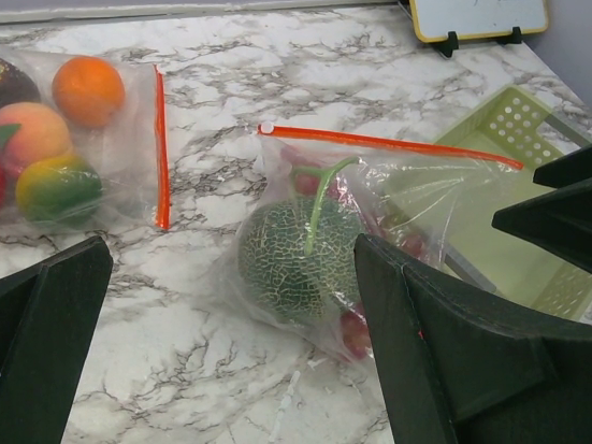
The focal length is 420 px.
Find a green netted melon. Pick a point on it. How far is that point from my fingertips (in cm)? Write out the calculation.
Where the fingertips would meet: pixel (231, 244), depth ≈ 14.9 cm
Green netted melon: pixel (294, 285), depth ≈ 32.6 cm
Forward = object depth - fingertip depth = 32.6 - 14.9 = 17.7 cm
Right of the fingertips ≈ 4.0 cm
Down from the fingertips ≈ 5.4 cm
Distance = √(forward² + right² + down²) = √(17.7² + 4.0² + 5.4²) = 18.9 cm
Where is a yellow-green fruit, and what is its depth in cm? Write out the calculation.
Pixel: (58, 188)
Opposite edges: (15, 190), (101, 190)
Size in the image = 101 - 15 = 86 px
Actual size ≈ 7.7 cm
Depth = focal length × actual size / size in the image = 420 × 7.7 / 86 = 37.6 cm
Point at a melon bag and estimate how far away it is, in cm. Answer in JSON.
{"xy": [337, 186], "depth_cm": 34.1}
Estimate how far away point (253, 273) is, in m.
0.348
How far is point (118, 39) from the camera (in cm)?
59.7
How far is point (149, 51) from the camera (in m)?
0.593
